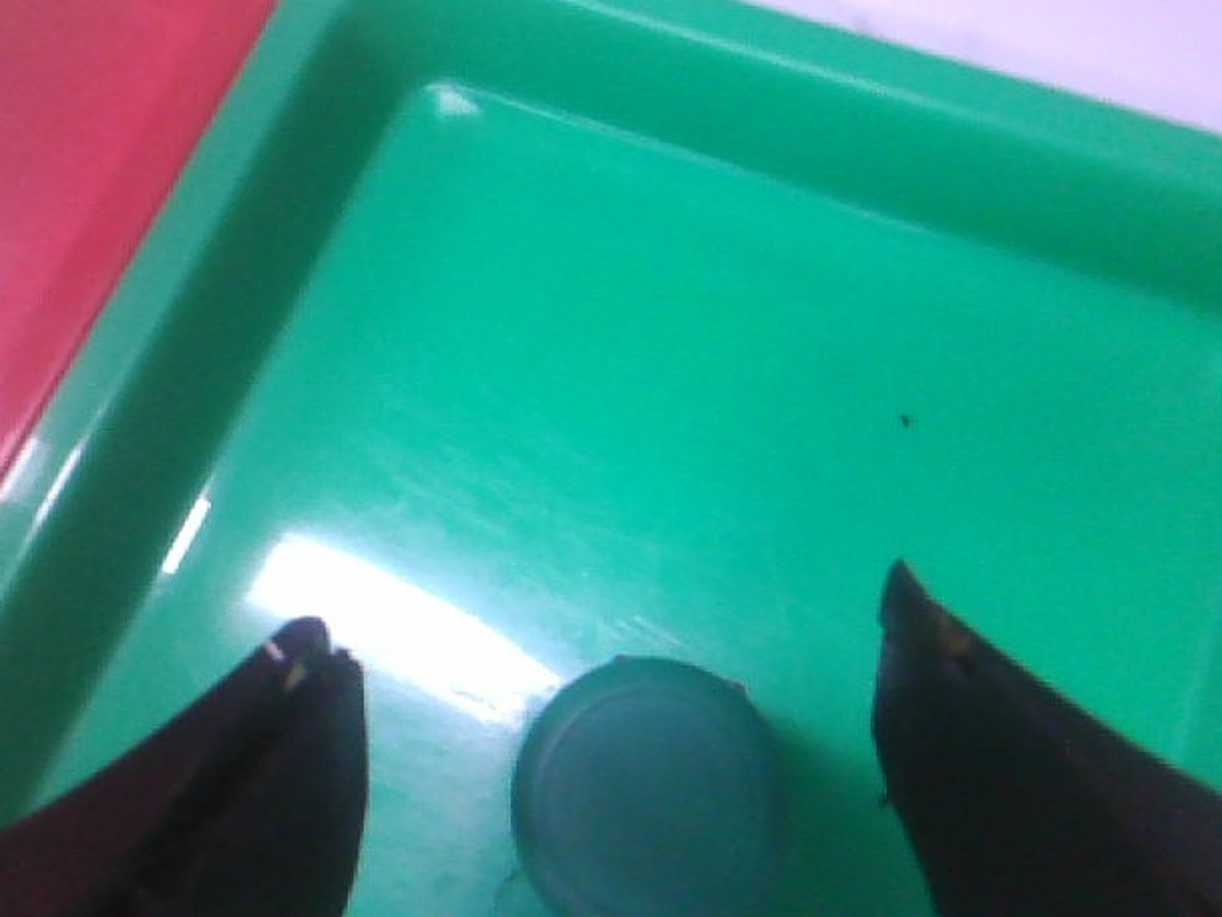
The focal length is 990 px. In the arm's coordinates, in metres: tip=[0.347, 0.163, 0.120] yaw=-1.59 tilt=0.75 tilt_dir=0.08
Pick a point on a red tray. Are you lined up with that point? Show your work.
Red tray: pixel (97, 57)
Going straight down, the gripper lands at: (631, 700)
Gap right in the picture ≈ -0.143 m
Gap up in the picture ≈ 0.176 m
Picture right, in the arm's axes = (cos(yaw), sin(yaw)) = (cos(-1.59), sin(-1.59)) = (-0.019, -1.000)
Picture up, in the arm's axes = (-sin(yaw), cos(yaw)) = (1.000, -0.019)
Move = gap right × picture right + gap up × picture up = -0.143 × (-0.019, -1.000) + 0.176 × (1.000, -0.019) = (0.179, 0.140) m
Target = tip + move = (0.347, 0.163) + (0.179, 0.140) = (0.526, 0.303) m
Distance to move = √(0.179² + 0.140²) = 0.227 m
Lined up (within 0.02 m)? 0.227 ≥ 0.02, so no
